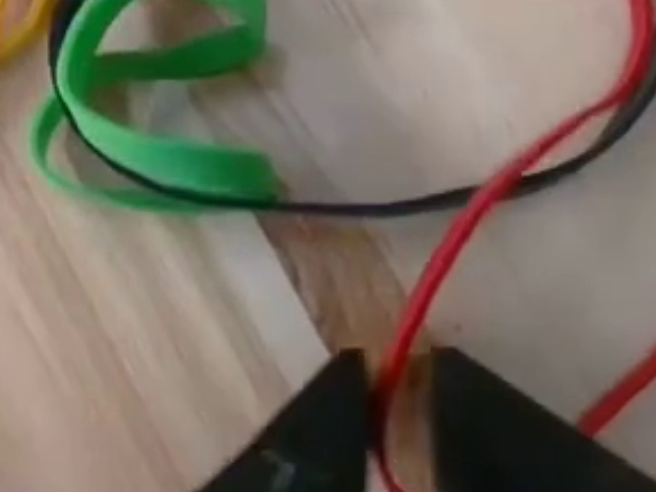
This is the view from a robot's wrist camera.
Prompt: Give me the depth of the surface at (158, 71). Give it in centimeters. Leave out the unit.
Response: 12.0

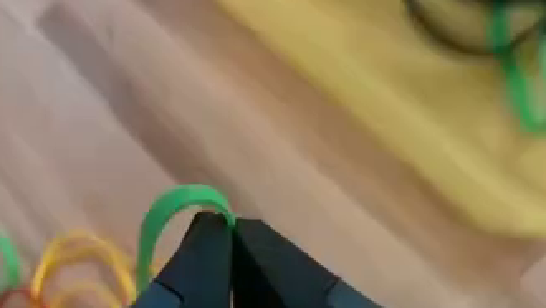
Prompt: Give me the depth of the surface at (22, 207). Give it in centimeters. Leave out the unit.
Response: 22.1

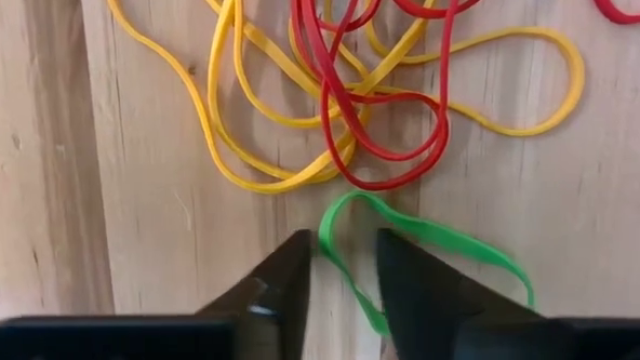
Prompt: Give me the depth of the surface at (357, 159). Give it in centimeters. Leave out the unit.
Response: 9.9

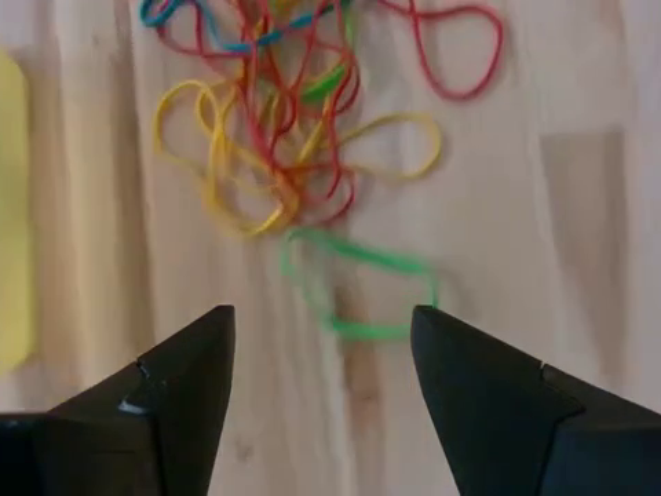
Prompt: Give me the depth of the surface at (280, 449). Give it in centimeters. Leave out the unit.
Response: 19.7

